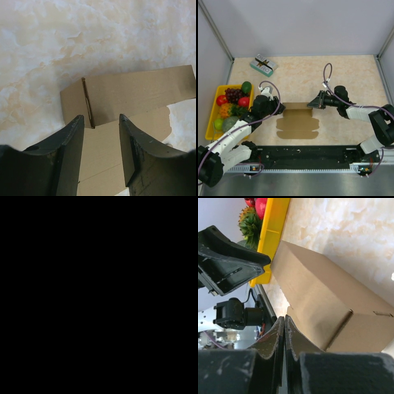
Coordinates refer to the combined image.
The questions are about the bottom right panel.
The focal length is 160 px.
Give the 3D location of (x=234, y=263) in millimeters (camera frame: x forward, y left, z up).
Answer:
(234, 91, 49)

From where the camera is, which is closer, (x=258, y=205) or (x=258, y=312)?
(x=258, y=205)

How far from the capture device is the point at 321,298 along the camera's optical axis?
0.15 m

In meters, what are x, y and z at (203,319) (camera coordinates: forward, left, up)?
(0.453, 0.271, -0.067)

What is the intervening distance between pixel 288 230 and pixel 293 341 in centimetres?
40.4

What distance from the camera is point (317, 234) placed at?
317 mm

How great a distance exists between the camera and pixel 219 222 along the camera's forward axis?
0.61m

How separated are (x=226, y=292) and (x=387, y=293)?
0.759 ft

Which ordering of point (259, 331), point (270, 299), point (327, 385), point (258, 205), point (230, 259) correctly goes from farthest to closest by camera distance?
1. point (259, 331)
2. point (270, 299)
3. point (258, 205)
4. point (230, 259)
5. point (327, 385)

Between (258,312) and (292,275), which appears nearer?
(292,275)

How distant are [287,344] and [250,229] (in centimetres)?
42.4

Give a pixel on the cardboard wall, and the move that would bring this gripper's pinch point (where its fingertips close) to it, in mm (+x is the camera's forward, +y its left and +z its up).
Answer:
(329, 300), offset (-9, -40, 18)

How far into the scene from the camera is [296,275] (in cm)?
19.1

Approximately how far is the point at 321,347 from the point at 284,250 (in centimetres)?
15.0

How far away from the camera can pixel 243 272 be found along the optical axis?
0.24 m

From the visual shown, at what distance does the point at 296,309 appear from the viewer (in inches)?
7.08

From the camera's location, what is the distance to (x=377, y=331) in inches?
6.07

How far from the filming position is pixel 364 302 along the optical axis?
0.508 feet
